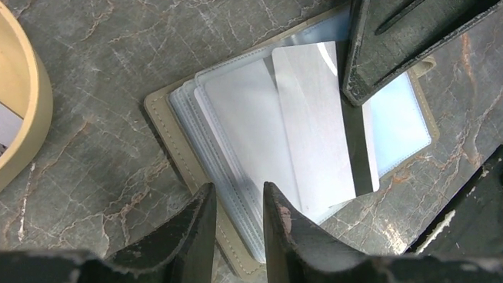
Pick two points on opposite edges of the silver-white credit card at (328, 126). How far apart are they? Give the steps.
Physical size ≈ 8.5 cm
Edge pixels: (311, 44), (344, 202)
Apparent size = √((344 - 311)² + (202 - 44)²) = 161 px
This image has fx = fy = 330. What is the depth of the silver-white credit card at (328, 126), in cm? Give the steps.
Depth = focal length · physical size / apparent size = 330 · 8.5 / 161 = 17.4 cm
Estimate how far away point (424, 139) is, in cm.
21.0
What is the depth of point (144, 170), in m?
0.157
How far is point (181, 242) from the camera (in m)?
0.083
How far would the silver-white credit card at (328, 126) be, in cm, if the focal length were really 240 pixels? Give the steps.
Depth = focal length · physical size / apparent size = 240 · 8.5 / 161 = 12.7 cm
